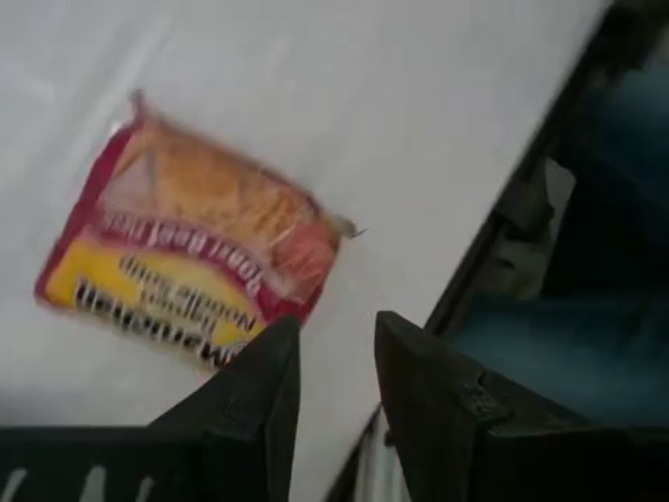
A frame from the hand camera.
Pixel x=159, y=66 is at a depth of 9.3 inches.
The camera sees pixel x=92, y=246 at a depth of 7.9 inches.
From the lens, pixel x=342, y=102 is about 10.6 inches away.
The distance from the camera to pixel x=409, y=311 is 11.5 inches.
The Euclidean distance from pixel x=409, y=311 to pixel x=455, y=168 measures 3.8 inches.
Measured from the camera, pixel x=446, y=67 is 11.3 inches away.
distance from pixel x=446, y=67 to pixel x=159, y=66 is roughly 6.8 inches
